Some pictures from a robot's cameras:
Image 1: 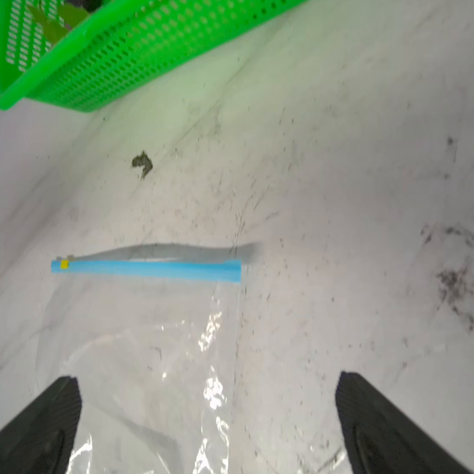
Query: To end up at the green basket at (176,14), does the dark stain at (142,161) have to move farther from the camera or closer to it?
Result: Closer.
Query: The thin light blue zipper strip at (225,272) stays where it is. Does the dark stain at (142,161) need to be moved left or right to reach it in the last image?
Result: Right.
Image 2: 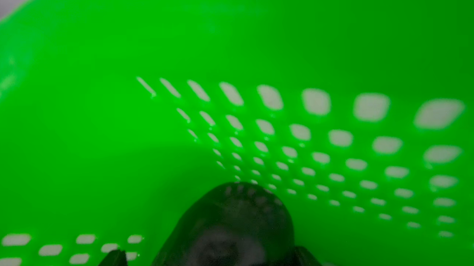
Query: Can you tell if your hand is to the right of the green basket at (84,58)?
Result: Yep.
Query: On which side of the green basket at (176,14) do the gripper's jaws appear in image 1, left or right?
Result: Right.
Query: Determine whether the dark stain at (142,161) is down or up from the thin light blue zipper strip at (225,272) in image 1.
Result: Up.
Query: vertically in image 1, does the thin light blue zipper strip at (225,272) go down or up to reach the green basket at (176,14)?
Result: Up.
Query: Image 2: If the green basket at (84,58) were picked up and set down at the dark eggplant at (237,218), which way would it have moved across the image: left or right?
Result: Right.
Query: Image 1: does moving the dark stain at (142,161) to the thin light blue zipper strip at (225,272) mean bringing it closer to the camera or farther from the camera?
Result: Closer.
